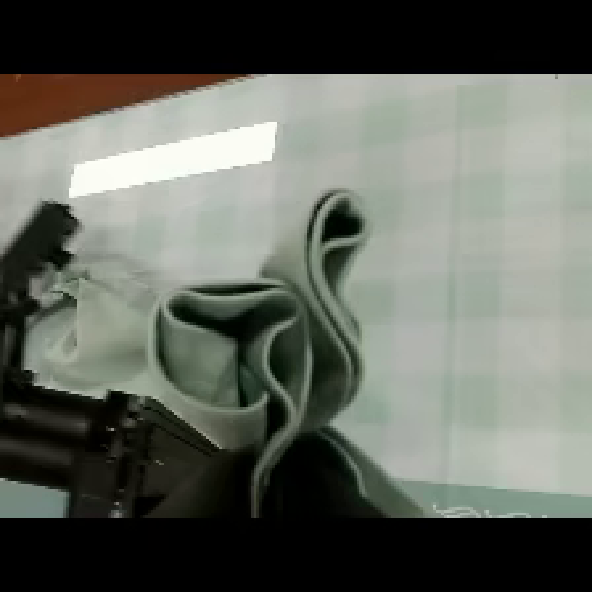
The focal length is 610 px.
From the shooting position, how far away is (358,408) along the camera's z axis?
0.45 metres

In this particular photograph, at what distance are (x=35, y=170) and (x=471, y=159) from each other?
1.639ft

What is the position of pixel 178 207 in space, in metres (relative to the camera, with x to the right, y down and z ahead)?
(-0.077, -0.120, 0.596)

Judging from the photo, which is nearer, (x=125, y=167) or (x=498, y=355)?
(x=498, y=355)

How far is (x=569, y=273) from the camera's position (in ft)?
1.34

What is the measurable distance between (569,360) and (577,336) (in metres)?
0.02

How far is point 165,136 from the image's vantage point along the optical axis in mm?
631

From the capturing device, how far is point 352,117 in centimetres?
52.8

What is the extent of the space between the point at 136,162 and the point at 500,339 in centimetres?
41.4

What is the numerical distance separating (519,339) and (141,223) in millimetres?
376

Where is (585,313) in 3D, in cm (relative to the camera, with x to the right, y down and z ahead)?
(21.3, -1.0, 39.5)

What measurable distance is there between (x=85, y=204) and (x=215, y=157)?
0.540 feet

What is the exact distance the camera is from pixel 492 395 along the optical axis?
1.339 ft

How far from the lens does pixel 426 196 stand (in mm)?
476

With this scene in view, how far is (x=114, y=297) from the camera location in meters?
0.57

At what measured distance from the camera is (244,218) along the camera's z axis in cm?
55.5

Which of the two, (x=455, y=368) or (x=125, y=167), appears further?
(x=125, y=167)

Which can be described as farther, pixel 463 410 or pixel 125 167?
pixel 125 167

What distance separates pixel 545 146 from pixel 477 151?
0.05 metres

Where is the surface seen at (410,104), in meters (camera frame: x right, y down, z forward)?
(0.128, -0.187, 0.504)

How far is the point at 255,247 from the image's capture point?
541 mm
